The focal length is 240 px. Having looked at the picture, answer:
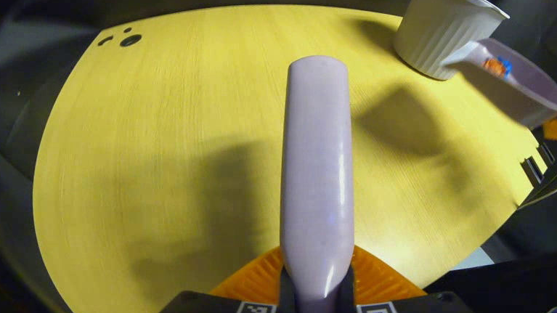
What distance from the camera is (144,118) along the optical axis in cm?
28.4

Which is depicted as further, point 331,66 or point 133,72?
point 133,72

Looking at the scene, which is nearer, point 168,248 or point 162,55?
point 168,248

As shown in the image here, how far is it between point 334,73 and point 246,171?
161mm

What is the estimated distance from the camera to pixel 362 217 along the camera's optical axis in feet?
0.759

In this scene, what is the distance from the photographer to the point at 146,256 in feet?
0.655

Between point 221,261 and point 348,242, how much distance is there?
0.154 meters

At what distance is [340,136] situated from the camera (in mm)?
117

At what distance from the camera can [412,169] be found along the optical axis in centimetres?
26.0

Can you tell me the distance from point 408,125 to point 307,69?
23.6 cm

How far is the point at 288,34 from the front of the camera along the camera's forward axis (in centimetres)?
39.6

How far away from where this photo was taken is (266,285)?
97 millimetres

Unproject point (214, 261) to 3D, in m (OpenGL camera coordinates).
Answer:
(-0.067, -0.119, -0.205)

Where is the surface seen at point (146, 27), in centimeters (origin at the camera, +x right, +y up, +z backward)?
(-33.3, 33.2, -40.5)

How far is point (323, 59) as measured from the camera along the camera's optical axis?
132 millimetres

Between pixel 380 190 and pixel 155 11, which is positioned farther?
pixel 155 11

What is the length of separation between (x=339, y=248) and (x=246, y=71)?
319 mm

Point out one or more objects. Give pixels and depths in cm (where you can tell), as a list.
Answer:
- white bin (441, 30)
- yellow table (154, 114): 28.9 cm
- broom (316, 165): 11.3 cm
